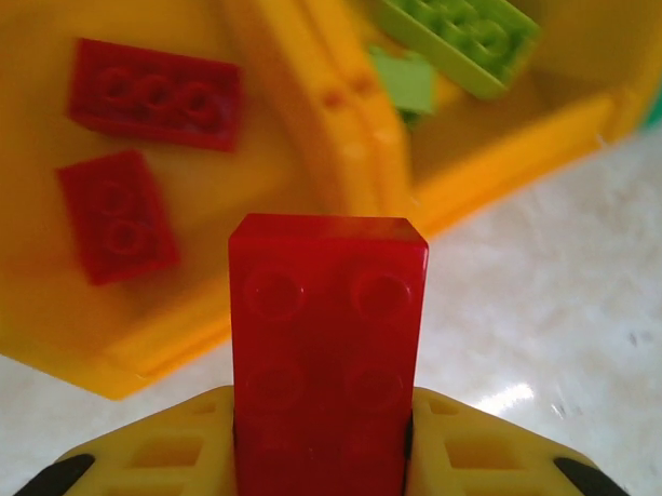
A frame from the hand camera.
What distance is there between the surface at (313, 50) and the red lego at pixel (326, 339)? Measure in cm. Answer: 8.7
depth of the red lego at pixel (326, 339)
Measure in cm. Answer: 7.1
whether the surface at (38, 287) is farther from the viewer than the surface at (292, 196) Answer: No.
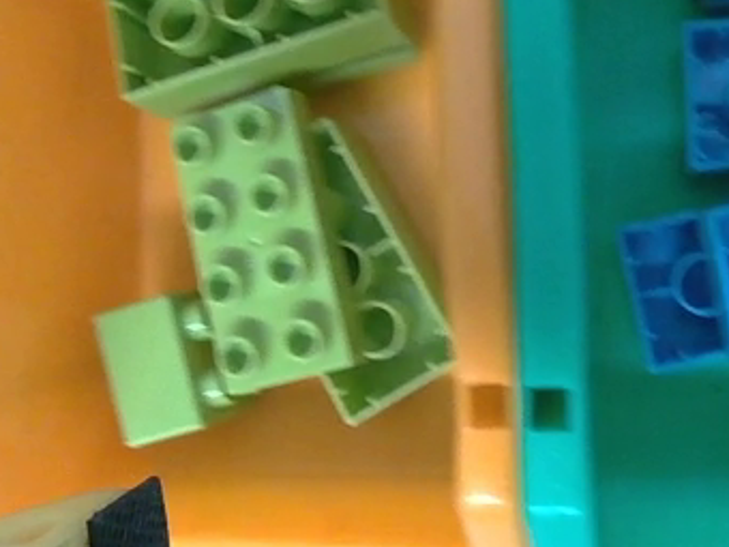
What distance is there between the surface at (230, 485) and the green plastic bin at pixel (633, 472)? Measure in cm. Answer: 9.6
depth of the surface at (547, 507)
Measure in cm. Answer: 13.1
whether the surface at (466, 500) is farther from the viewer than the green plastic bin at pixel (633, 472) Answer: No.
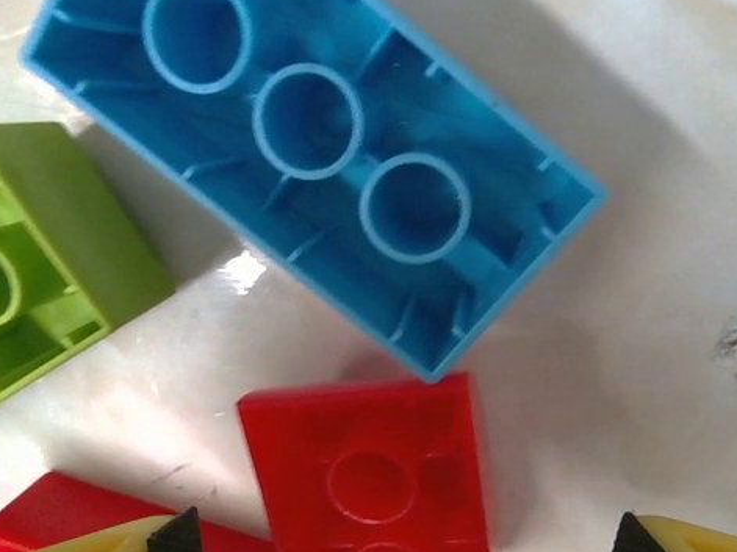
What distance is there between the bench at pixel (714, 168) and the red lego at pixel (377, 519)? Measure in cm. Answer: 7.0
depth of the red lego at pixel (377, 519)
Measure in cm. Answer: 8.7
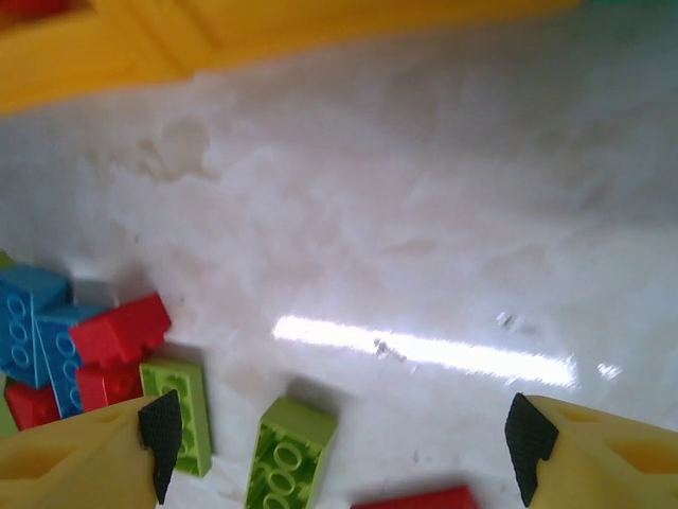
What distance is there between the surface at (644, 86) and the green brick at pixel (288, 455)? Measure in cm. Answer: 19.5
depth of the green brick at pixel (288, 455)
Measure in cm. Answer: 19.1
